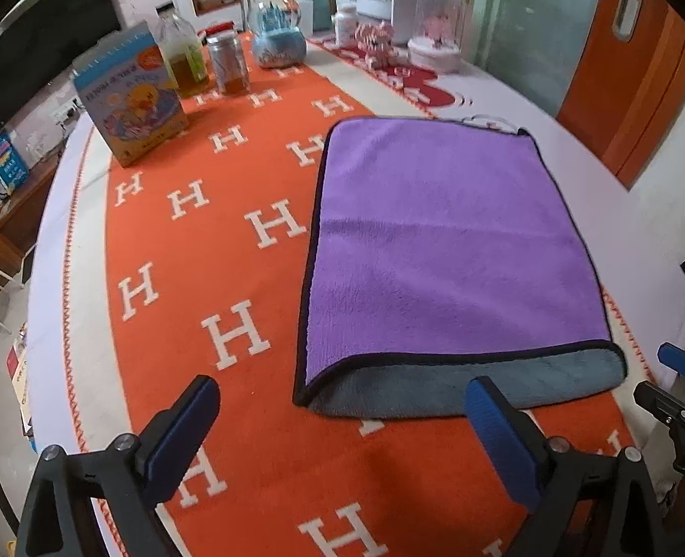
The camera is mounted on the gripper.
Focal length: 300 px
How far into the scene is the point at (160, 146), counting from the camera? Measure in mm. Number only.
358
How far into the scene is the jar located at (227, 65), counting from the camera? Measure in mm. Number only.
358
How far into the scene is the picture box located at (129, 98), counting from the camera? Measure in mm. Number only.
275
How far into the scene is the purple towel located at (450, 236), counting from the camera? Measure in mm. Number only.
256
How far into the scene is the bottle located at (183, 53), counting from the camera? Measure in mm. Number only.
357
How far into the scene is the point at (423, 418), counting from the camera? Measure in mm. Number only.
191
